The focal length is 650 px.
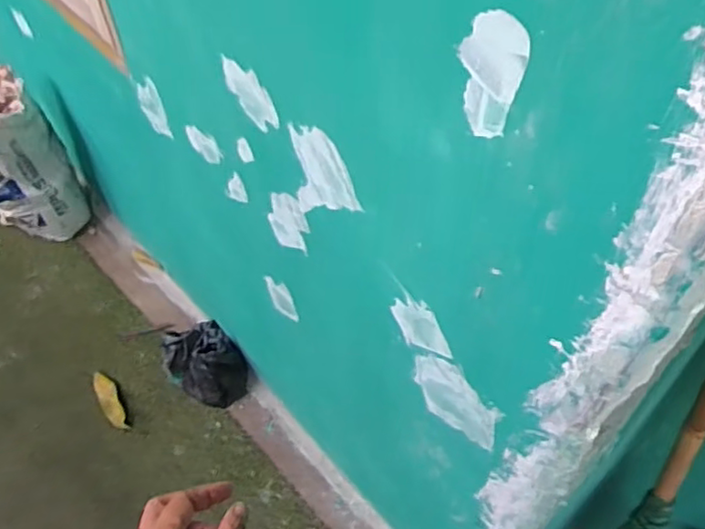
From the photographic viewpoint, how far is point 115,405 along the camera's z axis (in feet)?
5.55

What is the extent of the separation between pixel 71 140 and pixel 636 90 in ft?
6.07

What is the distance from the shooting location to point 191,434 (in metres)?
1.65

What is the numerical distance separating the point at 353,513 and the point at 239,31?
1.12 meters

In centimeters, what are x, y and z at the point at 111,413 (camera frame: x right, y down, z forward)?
(-61.7, 38.3, 167.8)

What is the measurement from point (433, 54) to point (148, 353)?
1.46 m

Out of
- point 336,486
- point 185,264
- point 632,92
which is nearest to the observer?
point 632,92

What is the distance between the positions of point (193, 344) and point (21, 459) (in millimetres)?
487

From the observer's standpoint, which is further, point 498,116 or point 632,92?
point 498,116

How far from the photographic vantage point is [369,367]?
1.00 metres

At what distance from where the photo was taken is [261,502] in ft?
4.92

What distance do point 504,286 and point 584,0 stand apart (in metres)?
0.27

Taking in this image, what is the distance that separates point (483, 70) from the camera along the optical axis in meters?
0.46

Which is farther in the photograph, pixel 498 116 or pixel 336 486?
pixel 336 486

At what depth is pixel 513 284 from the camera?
1.858 feet

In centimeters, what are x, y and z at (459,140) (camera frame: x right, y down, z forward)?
(8.6, -10.0, 52.0)

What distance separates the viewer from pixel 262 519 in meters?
1.49

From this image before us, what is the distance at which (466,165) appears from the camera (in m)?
0.53

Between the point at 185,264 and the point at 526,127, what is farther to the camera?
the point at 185,264

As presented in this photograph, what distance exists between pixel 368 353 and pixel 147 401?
90.8 cm

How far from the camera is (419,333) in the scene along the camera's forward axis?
78.2cm

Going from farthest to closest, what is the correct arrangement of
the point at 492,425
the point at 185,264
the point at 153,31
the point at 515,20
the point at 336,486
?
the point at 185,264, the point at 336,486, the point at 153,31, the point at 492,425, the point at 515,20

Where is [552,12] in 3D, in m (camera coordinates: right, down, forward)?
(0.120, -0.151, 0.385)
